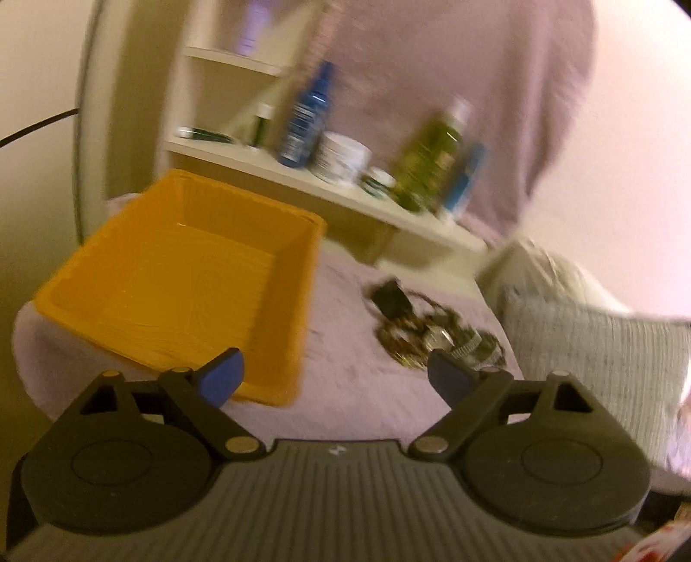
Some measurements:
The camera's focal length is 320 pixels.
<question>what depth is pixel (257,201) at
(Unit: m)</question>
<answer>0.380 meters</answer>
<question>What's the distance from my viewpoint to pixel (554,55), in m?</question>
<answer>0.307 meters</answer>
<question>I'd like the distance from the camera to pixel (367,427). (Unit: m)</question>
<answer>0.273 meters</answer>
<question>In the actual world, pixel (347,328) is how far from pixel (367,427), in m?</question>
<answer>0.122 meters</answer>
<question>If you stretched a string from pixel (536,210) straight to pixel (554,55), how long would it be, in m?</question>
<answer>0.300 meters</answer>
